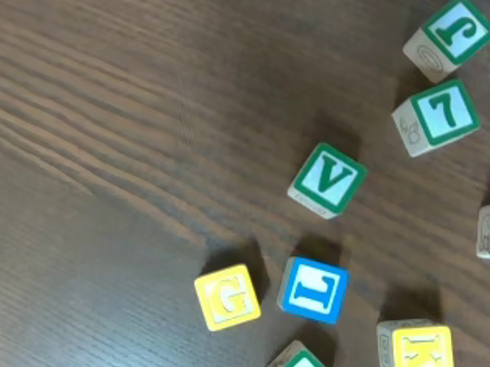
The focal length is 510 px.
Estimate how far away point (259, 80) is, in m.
0.310
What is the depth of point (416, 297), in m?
0.295
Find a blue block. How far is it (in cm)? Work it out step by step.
Location: (313, 285)
Edge pixels: (284, 282), (342, 298)
Size in the image = sqrt((342 - 284)^2 + (298 - 282)^2) = 60 px
Actual size: about 3.2 cm
Distance = focal length * actual size / size in the image = 510 * 3.2 / 60 = 27.2 cm
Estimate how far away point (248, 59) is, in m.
0.312
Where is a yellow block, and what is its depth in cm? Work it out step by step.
Location: (224, 286)
Edge pixels: (200, 306), (254, 289)
Size in the image = sqrt((254 - 200)^2 + (306 - 289)^2) = 57 px
Actual size: about 3.0 cm
Distance = focal length * actual size / size in the image = 510 * 3.0 / 57 = 26.8 cm
